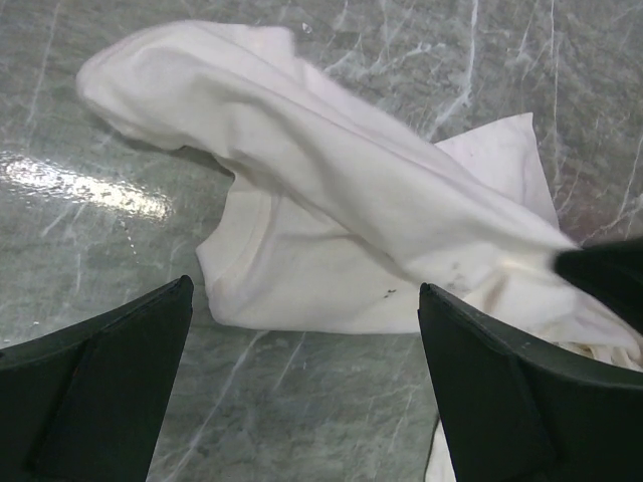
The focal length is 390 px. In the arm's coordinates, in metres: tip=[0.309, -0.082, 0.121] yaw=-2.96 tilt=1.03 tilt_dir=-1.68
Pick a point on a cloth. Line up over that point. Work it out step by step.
Cloth: pixel (352, 211)
Going straight down, the gripper lands at: (246, 284)
Error right in the image ≈ 0.051 m
Error up in the image ≈ 0.041 m
Image right, in the arm's axes = (cos(yaw), sin(yaw)) = (cos(-2.96), sin(-2.96)) = (-0.984, -0.181)
Image up, in the arm's axes = (-sin(yaw), cos(yaw)) = (0.181, -0.984)
Move = error right × image right + error up × image up = 0.051 × (-0.984, -0.181) + 0.041 × (0.181, -0.984) = (-0.043, -0.050) m
Goal = tip + move = (0.309, -0.082) + (-0.043, -0.050) = (0.266, -0.132) m
Distance to move = √((-0.043)² + (-0.050)²) = 0.066 m
Lined up already (within 0.02 m)? 0.066 ≥ 0.02, so no
